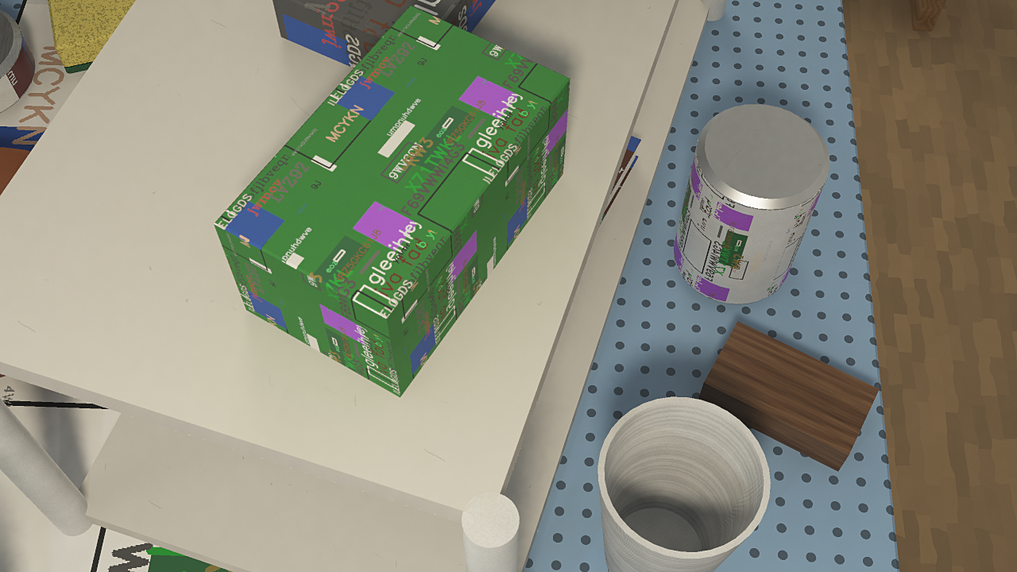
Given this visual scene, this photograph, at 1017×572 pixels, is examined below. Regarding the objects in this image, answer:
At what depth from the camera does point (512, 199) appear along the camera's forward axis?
0.452 metres

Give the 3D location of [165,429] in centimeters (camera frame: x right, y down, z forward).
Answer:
(-19.4, 8.1, 65.3)

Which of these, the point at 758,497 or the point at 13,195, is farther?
the point at 758,497

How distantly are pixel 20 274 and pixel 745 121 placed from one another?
0.389 m

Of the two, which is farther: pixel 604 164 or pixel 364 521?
pixel 364 521

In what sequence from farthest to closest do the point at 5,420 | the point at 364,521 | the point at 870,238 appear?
the point at 870,238, the point at 364,521, the point at 5,420

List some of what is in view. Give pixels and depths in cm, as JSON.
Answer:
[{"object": "block", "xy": [789, 396], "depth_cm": 65.6}, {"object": "box", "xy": [398, 197], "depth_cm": 41.6}]

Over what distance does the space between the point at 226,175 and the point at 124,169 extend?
0.045 metres

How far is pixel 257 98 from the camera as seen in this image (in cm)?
52.1

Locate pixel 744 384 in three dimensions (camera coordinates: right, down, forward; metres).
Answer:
(0.135, 0.056, 0.660)

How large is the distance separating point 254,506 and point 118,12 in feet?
1.247

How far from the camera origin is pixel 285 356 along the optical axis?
0.453 metres

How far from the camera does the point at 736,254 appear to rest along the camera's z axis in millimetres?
664

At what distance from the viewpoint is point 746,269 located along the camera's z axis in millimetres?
675

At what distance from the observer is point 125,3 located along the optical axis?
31.75 inches

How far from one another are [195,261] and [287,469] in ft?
0.655

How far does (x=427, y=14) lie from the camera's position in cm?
46.2

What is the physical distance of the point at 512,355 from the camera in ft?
1.487
